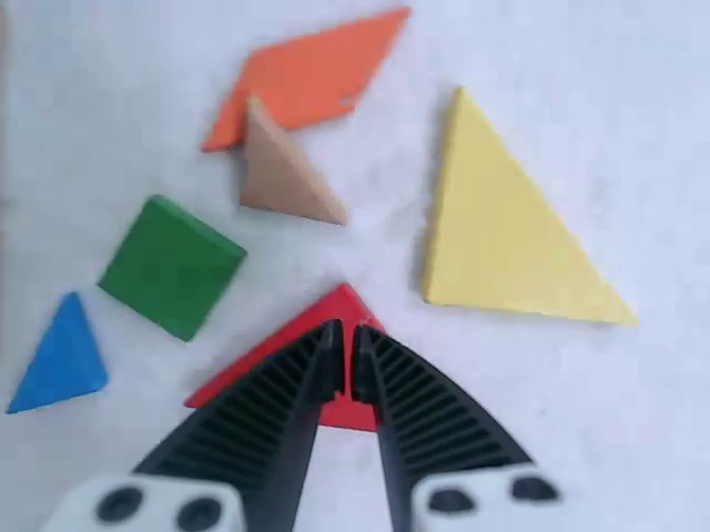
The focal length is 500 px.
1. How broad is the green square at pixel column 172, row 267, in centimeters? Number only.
3.4
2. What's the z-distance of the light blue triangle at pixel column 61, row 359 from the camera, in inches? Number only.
6.6
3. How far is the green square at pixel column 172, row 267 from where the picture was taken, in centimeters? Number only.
15.8
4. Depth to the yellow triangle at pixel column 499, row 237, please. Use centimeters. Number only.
15.5
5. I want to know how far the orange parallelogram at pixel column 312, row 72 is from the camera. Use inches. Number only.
6.1
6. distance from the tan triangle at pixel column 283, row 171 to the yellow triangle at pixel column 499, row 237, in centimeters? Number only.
7.0
